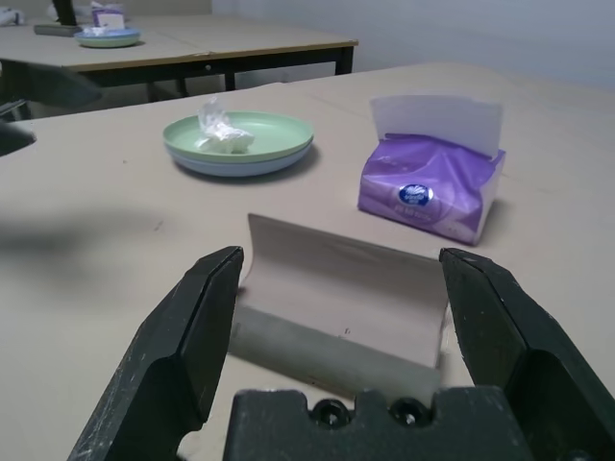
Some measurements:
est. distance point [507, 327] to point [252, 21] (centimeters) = 212
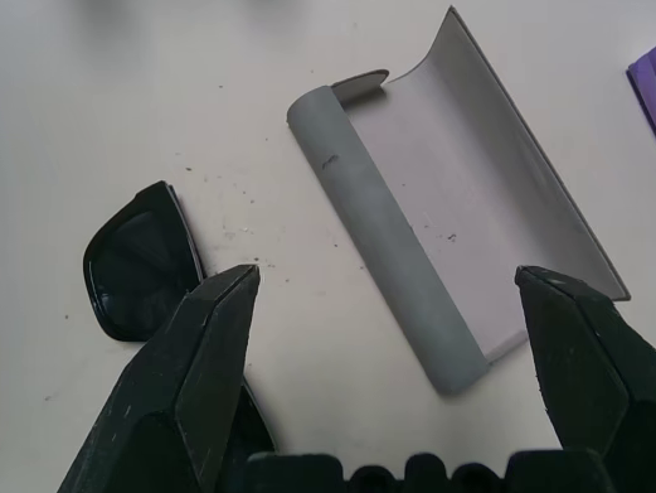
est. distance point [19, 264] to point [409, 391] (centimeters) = 18
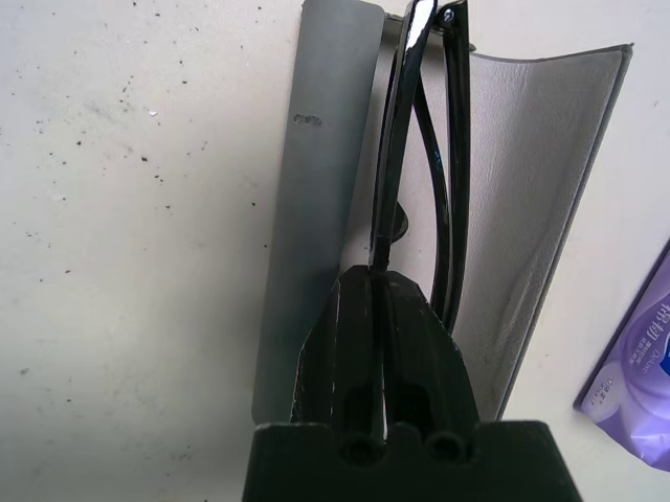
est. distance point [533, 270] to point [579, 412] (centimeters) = 16
